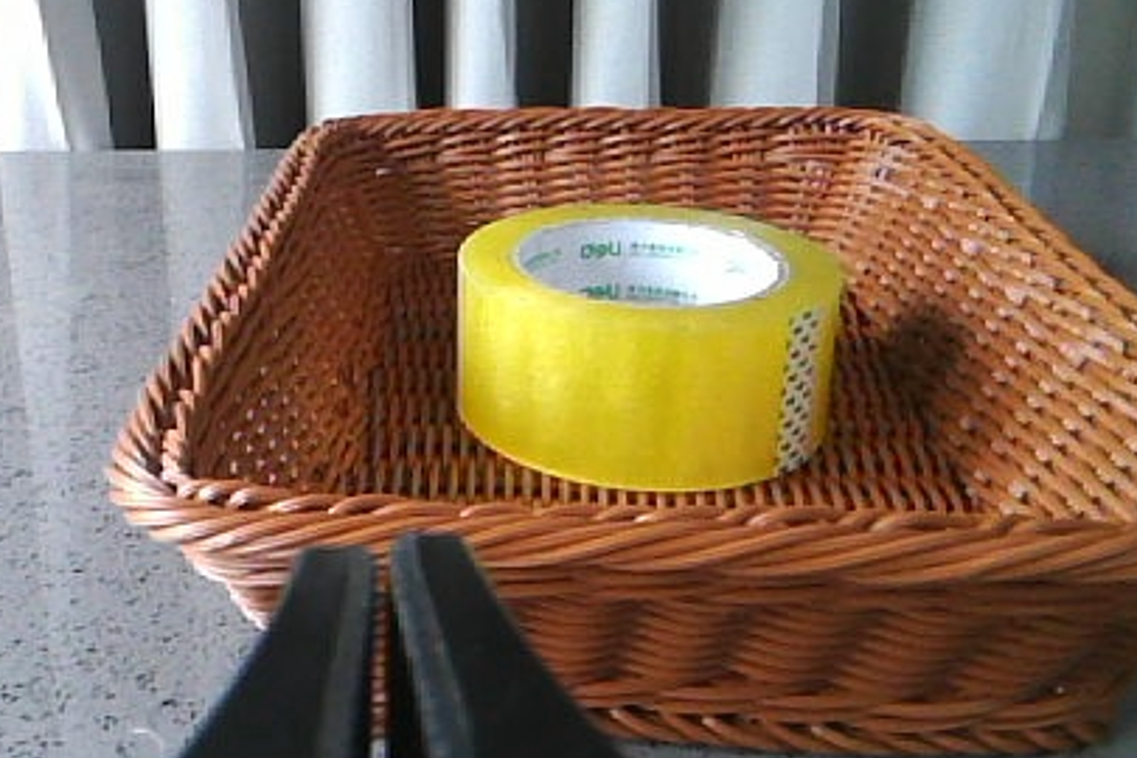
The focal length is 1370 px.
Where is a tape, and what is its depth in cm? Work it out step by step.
Position in the image: (647, 343)
Endpoints: (459, 348), (832, 348)
Span in the image = 832 − 459 = 373 px
Real span ≈ 10.6 cm
Distance from the camera = focal length × real span ÷ span in the image = 1370 × 10.6 ÷ 373 = 38.9 cm
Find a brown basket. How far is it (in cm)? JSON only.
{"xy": [852, 596], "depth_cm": 25.2}
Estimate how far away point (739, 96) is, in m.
0.772
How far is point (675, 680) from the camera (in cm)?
28.6
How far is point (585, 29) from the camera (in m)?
0.767
